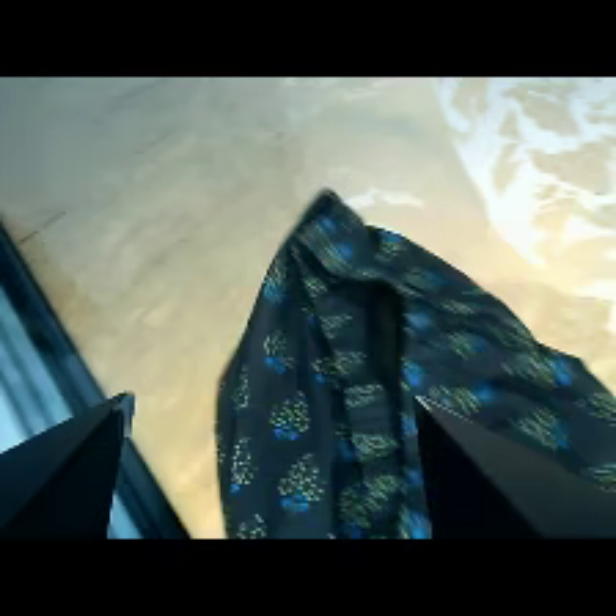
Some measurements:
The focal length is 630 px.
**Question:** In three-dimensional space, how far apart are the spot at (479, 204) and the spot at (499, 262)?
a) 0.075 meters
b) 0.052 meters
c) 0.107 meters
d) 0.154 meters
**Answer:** b

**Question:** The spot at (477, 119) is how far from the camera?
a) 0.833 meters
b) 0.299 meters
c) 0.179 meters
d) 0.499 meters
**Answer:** d

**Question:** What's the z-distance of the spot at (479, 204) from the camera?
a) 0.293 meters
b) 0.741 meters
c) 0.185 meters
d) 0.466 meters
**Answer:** d

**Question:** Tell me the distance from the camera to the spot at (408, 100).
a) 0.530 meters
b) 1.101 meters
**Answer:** a

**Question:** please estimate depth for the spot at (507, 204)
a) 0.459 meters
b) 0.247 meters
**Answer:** a

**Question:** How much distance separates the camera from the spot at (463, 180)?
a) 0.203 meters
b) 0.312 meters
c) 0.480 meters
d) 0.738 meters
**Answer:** c

